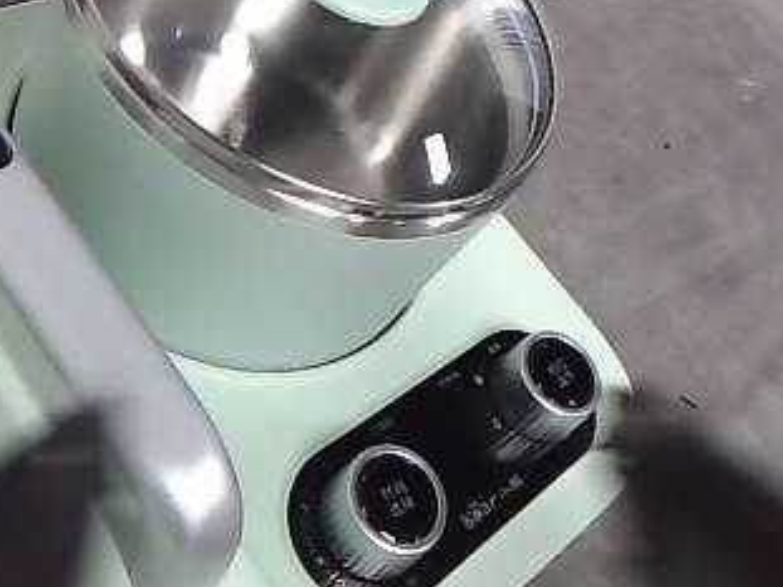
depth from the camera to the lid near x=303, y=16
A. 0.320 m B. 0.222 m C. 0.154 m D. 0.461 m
A. 0.320 m
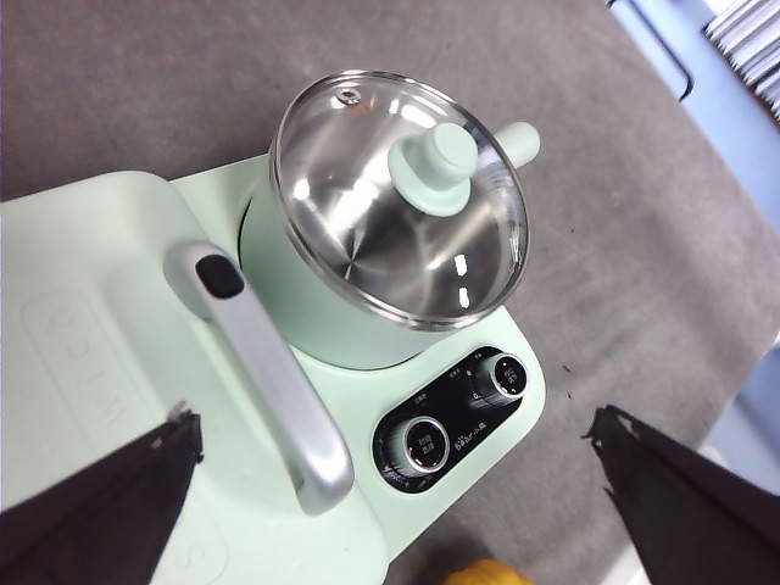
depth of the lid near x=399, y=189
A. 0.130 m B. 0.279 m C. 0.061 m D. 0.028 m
B. 0.279 m
